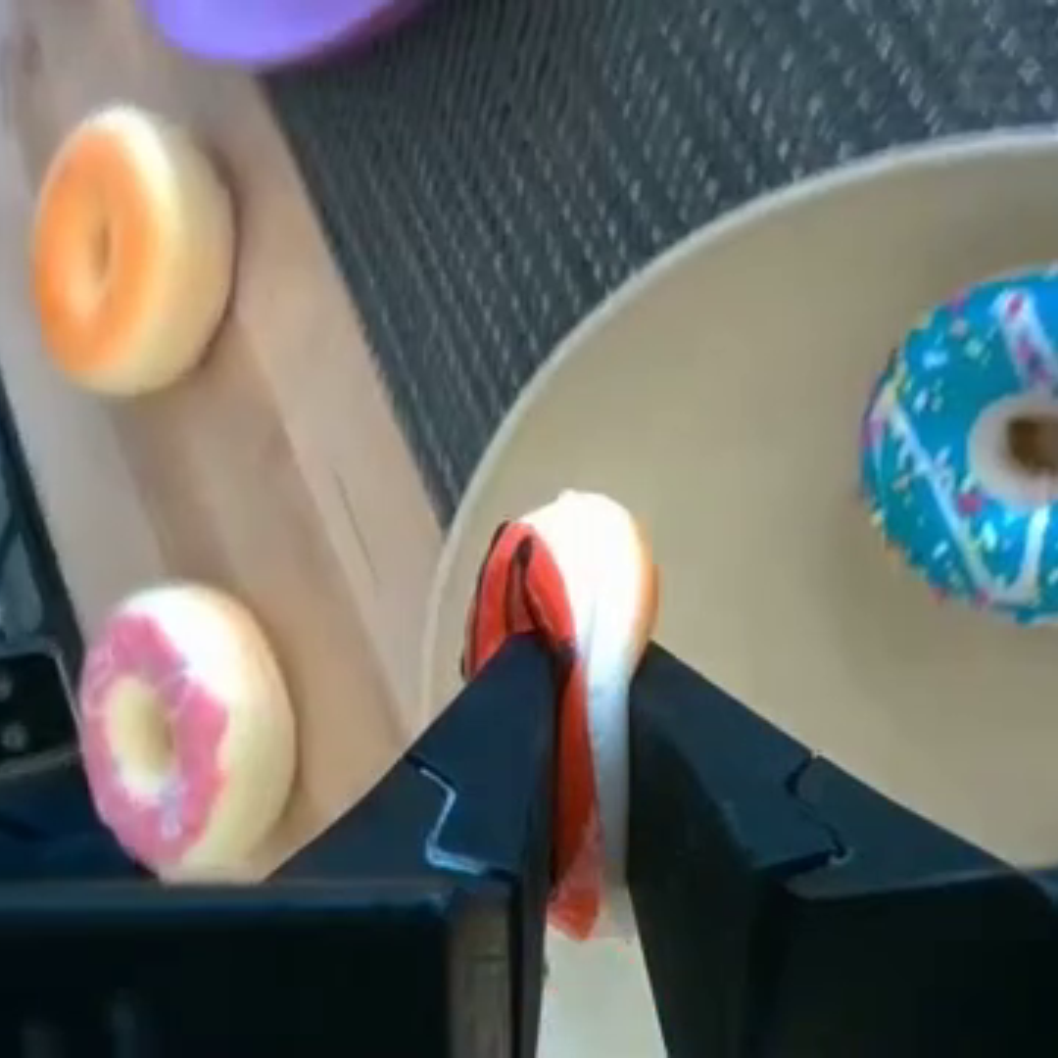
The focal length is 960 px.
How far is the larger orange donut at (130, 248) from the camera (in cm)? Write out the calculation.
Physical size ≈ 8.0 cm
Edges: (132, 107), (132, 398)
Apparent size = 398 - 107 = 291 px
Depth = focal length · physical size / apparent size = 960 · 8.0 / 291 = 26.4 cm
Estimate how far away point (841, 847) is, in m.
0.061
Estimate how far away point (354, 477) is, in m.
0.246
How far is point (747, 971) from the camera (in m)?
0.064
